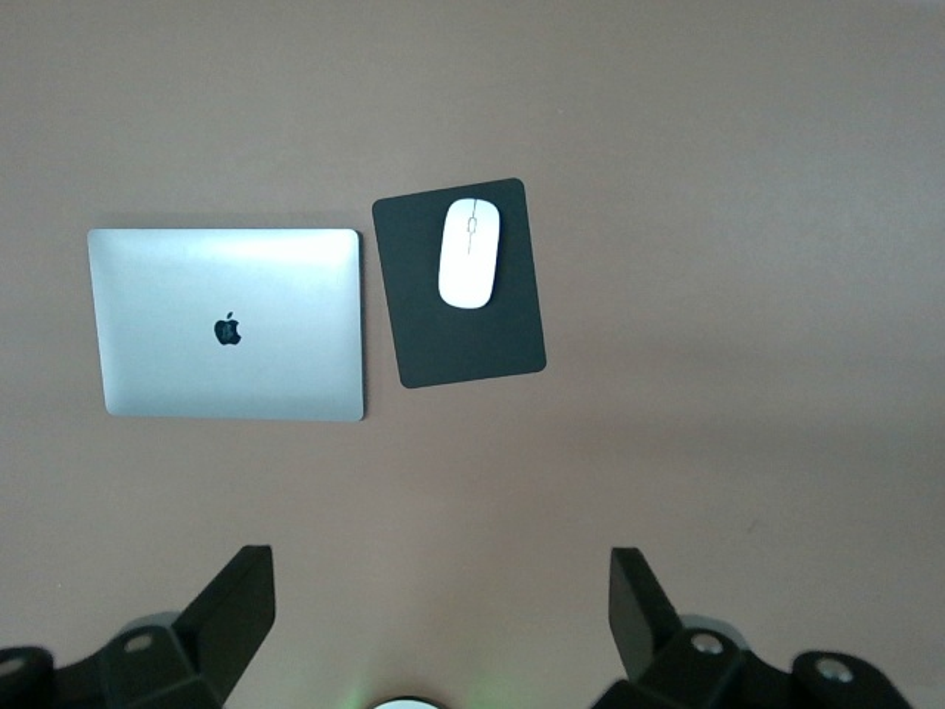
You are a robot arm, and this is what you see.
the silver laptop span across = 21.0 centimeters
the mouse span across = 5.7 centimeters
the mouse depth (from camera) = 59.1 centimeters
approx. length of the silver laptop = 30.4 centimeters
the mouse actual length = 11.4 centimeters
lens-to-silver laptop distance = 63.4 centimeters
